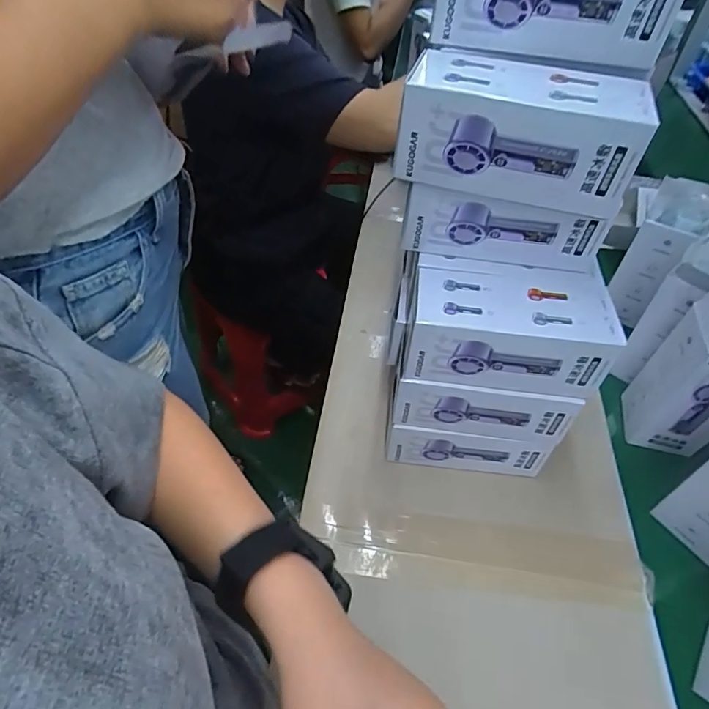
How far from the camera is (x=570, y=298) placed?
1.329ft

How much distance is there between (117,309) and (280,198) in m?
0.73

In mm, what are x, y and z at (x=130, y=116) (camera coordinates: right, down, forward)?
(-187, -199, 404)

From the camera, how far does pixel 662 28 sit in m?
0.34

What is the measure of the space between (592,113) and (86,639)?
1.226 feet

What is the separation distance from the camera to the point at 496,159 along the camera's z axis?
34.2cm

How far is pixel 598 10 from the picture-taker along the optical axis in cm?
34.1

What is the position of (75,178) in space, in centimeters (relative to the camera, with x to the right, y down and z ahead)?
(-20.9, -13.2, 36.2)

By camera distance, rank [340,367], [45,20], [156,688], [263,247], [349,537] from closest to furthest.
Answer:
1. [156,688]
2. [45,20]
3. [349,537]
4. [340,367]
5. [263,247]

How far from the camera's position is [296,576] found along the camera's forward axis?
0.26 m

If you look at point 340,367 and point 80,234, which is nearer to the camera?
point 80,234

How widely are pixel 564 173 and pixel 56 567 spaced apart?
14.19 inches

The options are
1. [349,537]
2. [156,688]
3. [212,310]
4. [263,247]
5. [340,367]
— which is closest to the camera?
[156,688]

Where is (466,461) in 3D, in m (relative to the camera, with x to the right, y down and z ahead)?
(0.120, 0.114, 0.515)

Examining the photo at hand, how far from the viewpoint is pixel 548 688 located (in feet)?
1.52

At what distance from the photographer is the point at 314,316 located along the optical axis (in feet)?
4.10

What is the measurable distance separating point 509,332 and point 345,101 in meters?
0.56

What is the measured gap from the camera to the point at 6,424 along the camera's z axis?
0.538 ft

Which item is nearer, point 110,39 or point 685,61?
point 110,39

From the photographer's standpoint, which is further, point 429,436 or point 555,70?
point 429,436

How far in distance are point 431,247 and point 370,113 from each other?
410mm

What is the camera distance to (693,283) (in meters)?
0.51

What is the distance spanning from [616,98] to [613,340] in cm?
16.8
